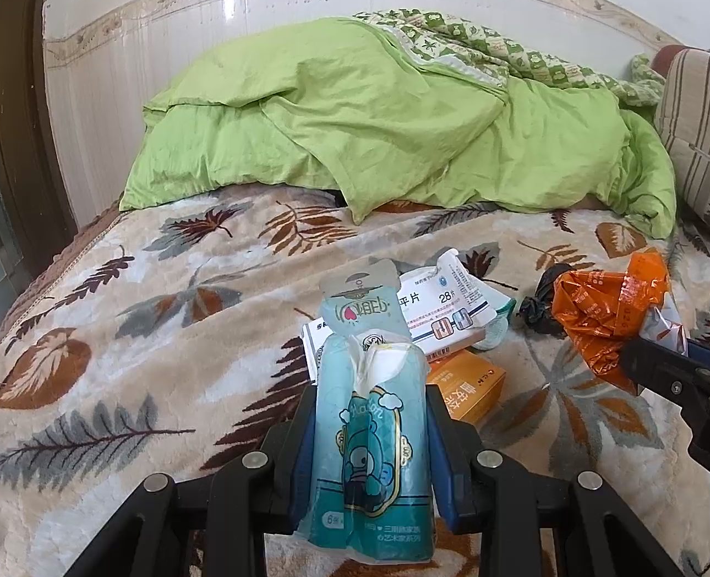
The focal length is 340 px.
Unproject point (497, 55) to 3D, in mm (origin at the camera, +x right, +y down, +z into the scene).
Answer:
(295, -507, 553)

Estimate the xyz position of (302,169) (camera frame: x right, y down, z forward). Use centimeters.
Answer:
(-7.3, -16.6, 45.0)

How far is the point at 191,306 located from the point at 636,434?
383mm

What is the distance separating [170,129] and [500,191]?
57.9cm

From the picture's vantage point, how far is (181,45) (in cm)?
60.7

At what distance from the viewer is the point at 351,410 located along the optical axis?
0.100 metres

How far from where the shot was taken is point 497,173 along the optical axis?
1.603ft

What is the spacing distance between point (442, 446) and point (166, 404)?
200mm

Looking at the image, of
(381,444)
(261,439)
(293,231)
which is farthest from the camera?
(293,231)

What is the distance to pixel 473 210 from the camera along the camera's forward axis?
1.555ft

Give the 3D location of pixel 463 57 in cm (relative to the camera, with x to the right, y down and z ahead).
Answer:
(17.4, -39.1, 45.1)

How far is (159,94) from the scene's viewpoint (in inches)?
21.89

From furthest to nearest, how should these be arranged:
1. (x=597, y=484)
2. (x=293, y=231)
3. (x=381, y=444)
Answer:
(x=293, y=231) → (x=381, y=444) → (x=597, y=484)

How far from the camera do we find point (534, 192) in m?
0.474

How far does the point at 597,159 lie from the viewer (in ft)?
1.457

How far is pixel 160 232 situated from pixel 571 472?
54.8 cm

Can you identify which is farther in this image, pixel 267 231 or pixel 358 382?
pixel 267 231

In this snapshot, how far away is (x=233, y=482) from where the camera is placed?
66 millimetres

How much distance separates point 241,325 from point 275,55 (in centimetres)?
44.0

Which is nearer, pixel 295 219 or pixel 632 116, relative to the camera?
pixel 295 219

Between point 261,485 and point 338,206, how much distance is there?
0.428m

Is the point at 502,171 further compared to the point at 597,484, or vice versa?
the point at 502,171

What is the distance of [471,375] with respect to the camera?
0.194 m
